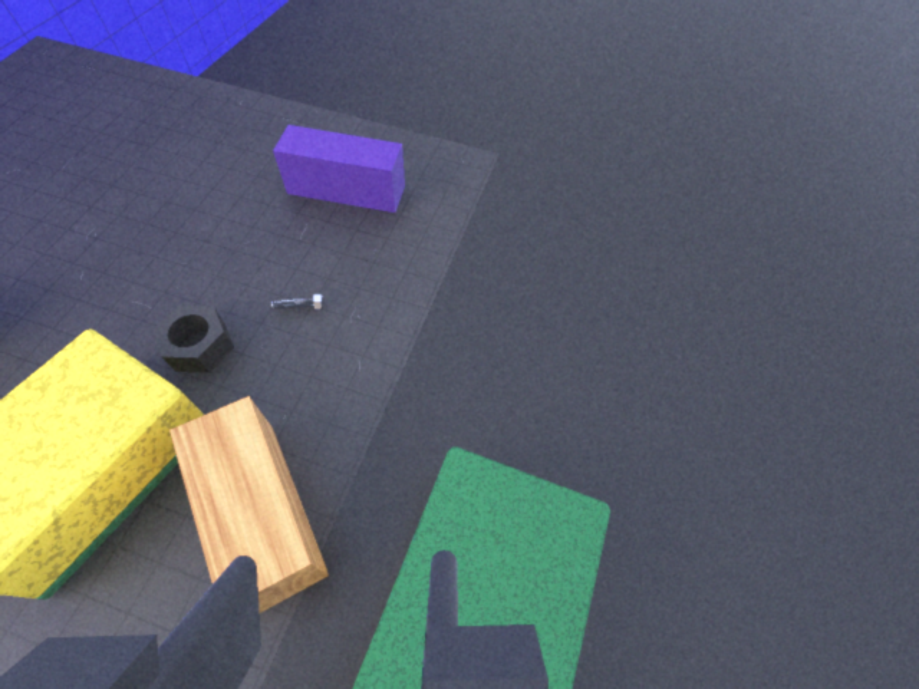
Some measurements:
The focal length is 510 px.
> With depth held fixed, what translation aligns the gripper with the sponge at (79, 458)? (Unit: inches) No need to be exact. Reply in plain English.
The sideways and vertical offset from the gripper's axis to the sponge at (79, 458) is 5 inches left and 0 inches up.
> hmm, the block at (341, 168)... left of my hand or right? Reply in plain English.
Aligning the TCP with the block at (341, 168) requires a shift to the left.
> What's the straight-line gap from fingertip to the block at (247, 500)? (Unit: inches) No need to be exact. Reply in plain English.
Straight-line range from the fingertips to the block at (247, 500): 5 inches.
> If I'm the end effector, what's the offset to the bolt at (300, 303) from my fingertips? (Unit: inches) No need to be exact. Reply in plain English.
I can touch the bolt at (300, 303) with my fingertips by moving 3 inches left, 3 inches up and 8 inches forward.
